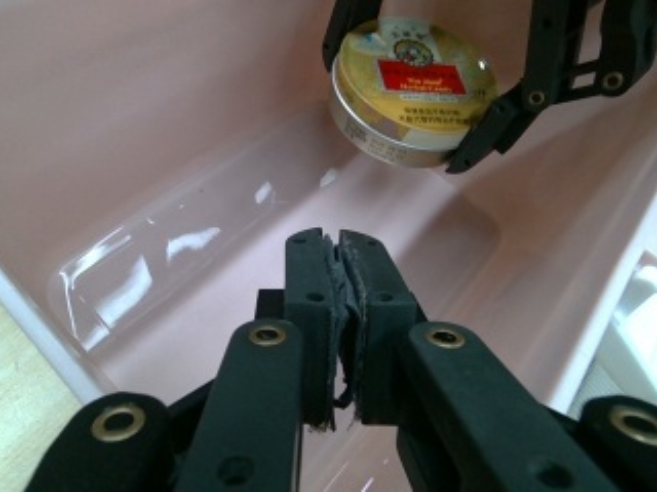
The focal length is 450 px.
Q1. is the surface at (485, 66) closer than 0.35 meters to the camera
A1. yes

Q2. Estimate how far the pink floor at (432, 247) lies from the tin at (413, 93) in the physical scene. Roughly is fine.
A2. Roughly 9 centimeters in a straight line.

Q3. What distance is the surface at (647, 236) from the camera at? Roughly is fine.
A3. 10 centimeters or so.

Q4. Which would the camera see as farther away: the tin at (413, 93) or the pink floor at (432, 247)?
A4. Looks like the pink floor.

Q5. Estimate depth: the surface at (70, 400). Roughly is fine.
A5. 17 centimeters.

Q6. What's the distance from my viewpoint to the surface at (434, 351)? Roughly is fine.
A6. Its depth is about 7 centimeters.

